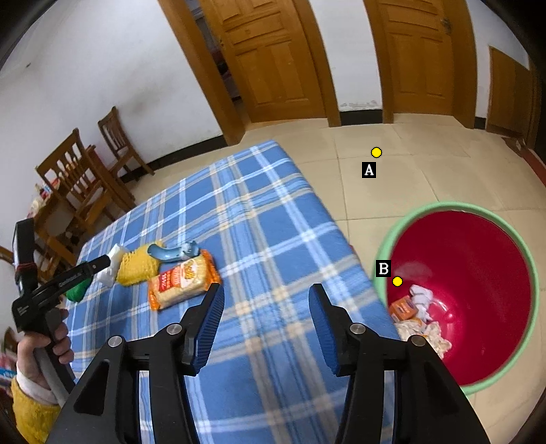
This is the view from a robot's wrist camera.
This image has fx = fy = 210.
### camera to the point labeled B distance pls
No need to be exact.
330 millimeters

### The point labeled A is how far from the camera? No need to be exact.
1121 millimeters

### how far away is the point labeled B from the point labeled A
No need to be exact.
1081 millimeters

